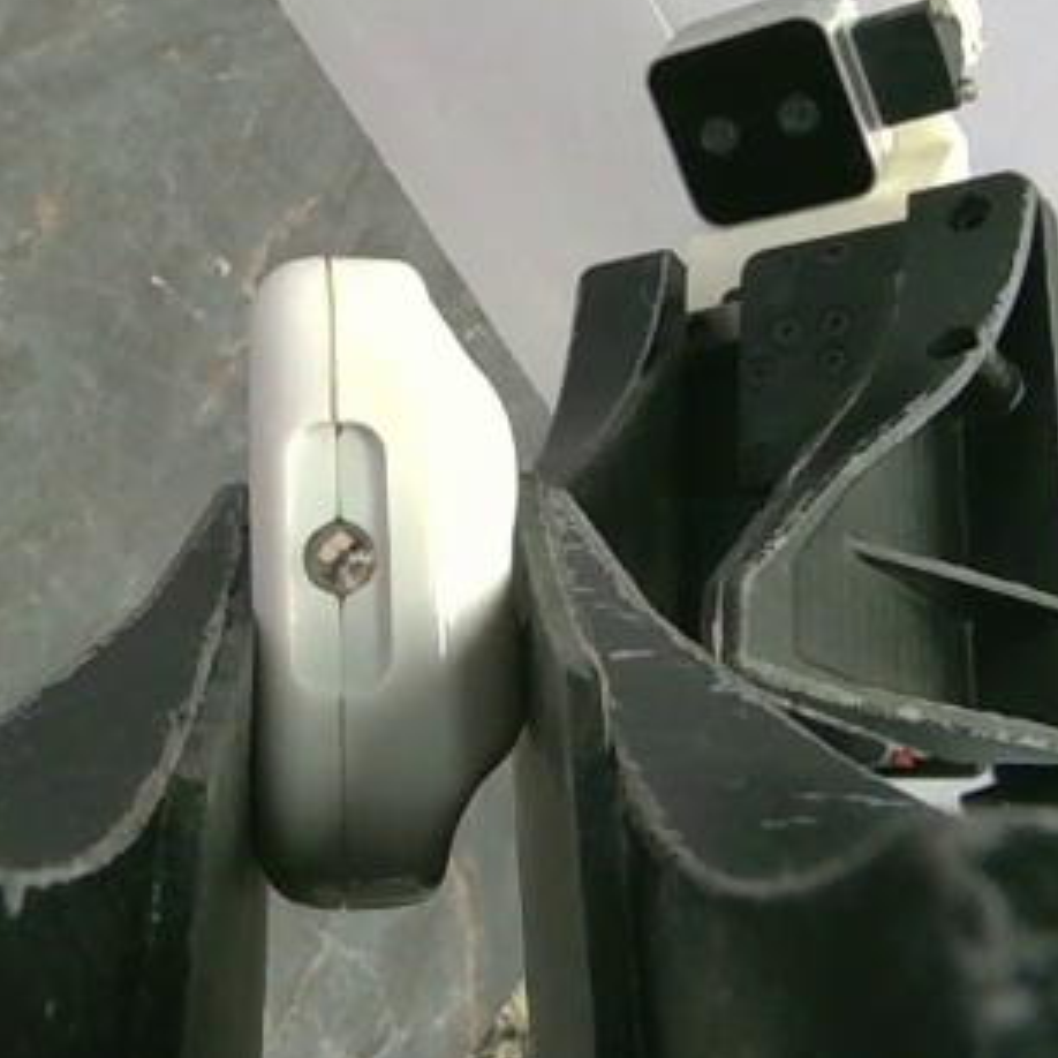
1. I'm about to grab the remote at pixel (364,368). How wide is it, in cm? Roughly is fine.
About 2 centimetres, judging by the image.
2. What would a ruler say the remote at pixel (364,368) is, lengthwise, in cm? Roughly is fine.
I'd say 5 centimetres.
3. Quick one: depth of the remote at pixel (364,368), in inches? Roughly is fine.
The remote at pixel (364,368) sits about 4 inches away.
